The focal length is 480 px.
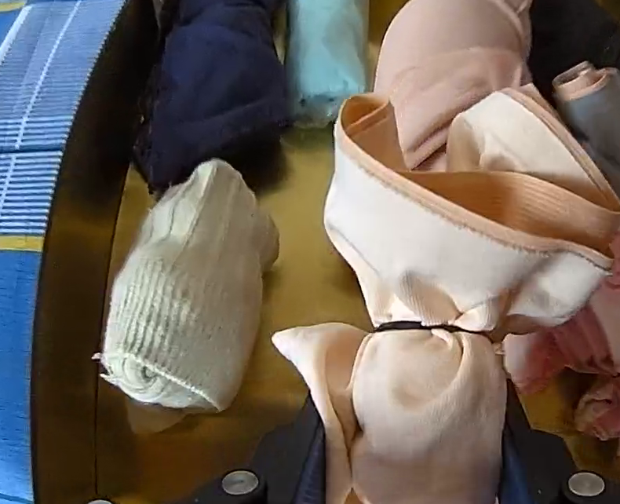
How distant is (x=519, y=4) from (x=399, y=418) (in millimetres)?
208

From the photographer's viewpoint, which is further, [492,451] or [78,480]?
[78,480]

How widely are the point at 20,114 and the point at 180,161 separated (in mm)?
119

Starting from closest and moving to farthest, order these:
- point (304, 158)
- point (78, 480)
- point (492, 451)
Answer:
point (492, 451), point (78, 480), point (304, 158)

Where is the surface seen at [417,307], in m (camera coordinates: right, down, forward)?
(0.022, 0.012, 0.098)

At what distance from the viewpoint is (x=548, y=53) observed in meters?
0.235

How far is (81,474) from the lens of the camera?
0.566ft

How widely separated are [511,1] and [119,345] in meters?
0.226

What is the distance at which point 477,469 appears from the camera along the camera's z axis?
87mm

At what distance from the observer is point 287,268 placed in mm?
216

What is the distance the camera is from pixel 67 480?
0.162m

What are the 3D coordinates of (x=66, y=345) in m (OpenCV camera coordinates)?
(-0.101, 0.036, 0.177)

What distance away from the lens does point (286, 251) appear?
218 mm

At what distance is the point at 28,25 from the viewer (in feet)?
0.826

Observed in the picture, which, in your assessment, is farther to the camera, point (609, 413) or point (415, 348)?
point (609, 413)

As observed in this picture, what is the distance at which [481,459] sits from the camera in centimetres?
8.7

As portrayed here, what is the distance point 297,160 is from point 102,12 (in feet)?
0.548
